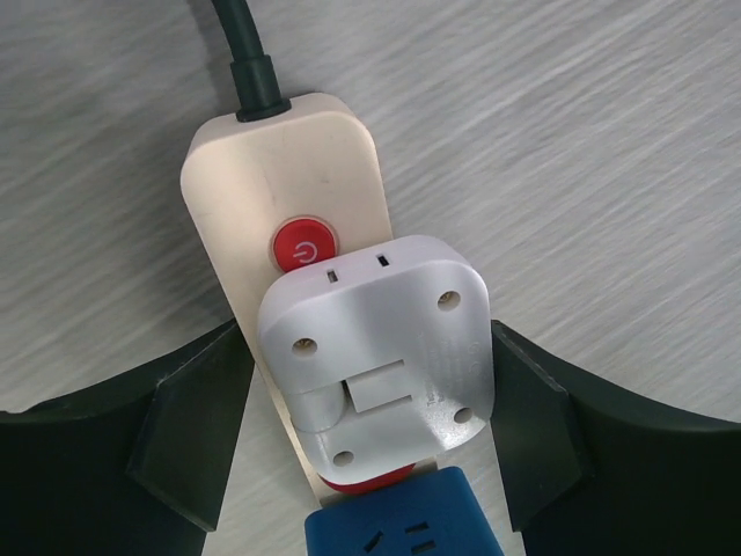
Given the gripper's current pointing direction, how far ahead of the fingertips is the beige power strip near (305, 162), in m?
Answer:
0.008 meters
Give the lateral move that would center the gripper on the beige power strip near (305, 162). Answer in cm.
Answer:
left 1.3 centimeters
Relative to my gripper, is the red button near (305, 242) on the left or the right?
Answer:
left
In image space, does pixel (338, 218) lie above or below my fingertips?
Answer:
above
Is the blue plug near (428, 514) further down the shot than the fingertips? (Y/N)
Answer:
Y
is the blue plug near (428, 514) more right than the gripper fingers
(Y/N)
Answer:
Y
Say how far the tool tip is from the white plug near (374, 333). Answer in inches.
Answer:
1.7 inches
